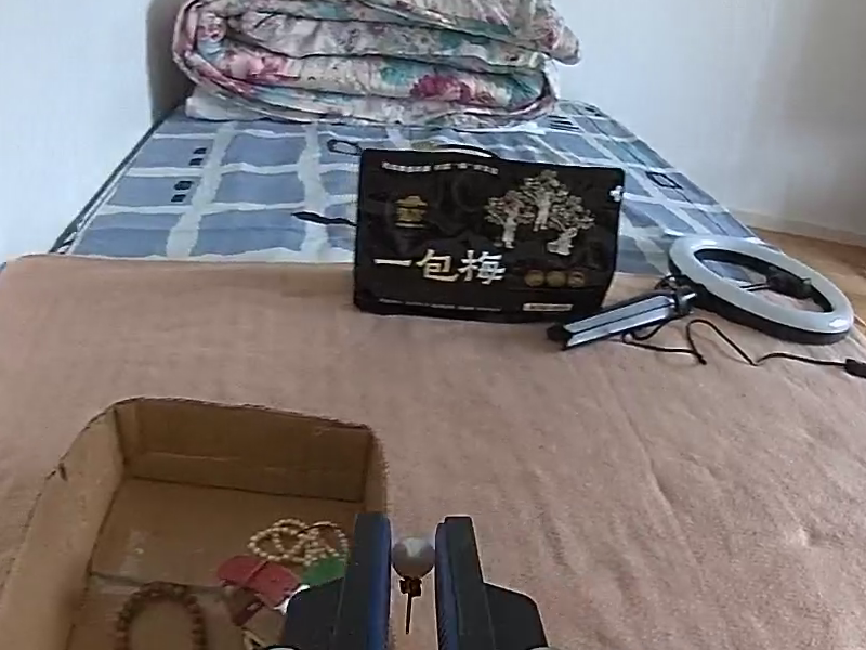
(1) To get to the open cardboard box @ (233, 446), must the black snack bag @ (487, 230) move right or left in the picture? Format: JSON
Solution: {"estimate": "left"}
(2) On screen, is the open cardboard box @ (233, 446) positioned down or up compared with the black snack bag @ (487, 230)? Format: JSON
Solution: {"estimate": "down"}
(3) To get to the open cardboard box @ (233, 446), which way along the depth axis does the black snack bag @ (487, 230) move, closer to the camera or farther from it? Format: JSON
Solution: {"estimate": "closer"}
